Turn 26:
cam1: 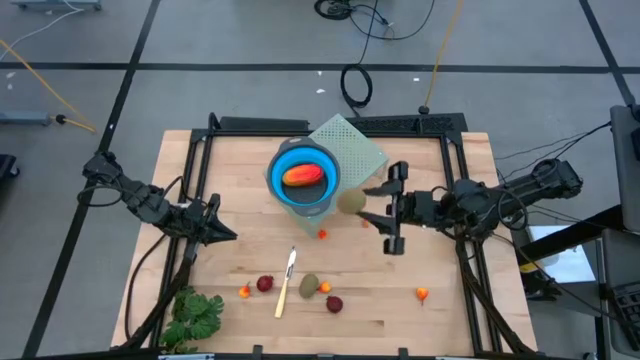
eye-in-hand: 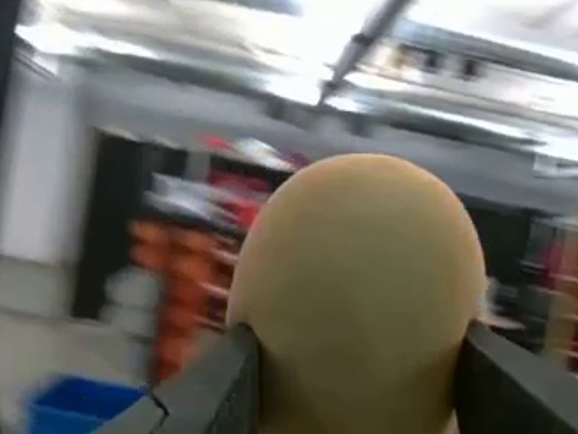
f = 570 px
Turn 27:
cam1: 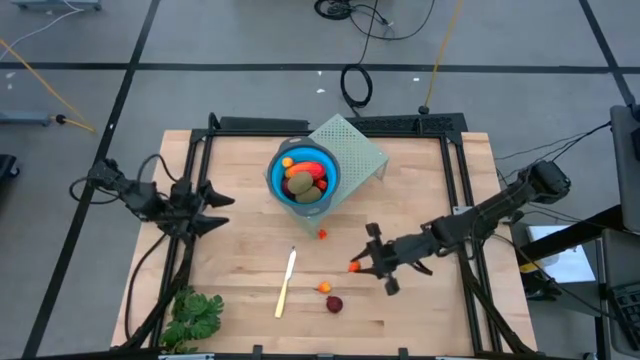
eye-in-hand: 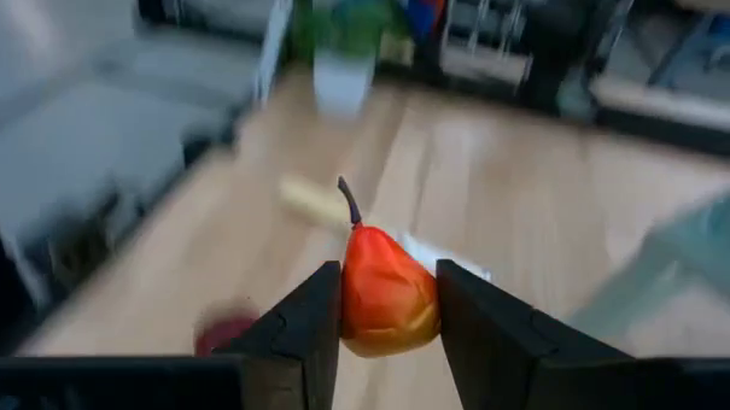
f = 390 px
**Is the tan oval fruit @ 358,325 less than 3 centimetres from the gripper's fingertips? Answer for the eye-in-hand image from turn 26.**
yep

